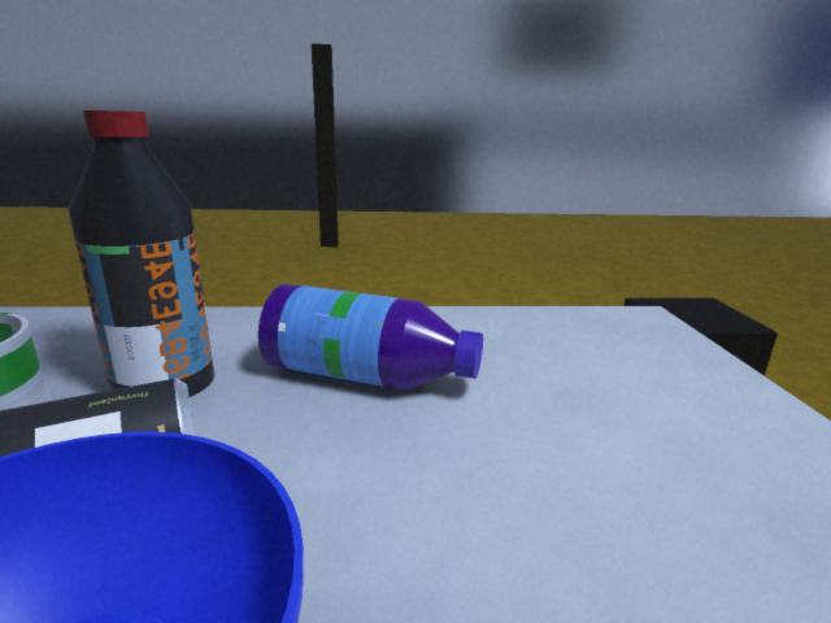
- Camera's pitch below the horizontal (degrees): 21
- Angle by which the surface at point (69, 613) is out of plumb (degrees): 54
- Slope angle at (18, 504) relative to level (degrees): 68
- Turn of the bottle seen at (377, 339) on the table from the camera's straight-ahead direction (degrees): 73
